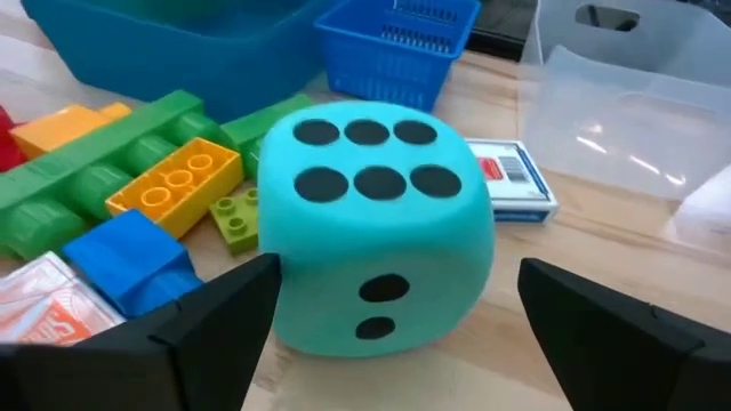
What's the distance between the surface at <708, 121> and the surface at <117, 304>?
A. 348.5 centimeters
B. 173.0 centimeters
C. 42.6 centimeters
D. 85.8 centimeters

C

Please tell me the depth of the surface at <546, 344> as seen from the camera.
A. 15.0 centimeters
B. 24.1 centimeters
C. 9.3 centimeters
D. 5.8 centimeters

C

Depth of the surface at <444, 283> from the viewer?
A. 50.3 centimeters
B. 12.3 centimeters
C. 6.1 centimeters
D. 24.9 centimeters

B

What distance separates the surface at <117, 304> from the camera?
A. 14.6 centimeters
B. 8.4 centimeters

A

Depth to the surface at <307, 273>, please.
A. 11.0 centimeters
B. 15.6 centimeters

A

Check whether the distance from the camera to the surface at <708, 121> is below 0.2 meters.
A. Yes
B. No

B

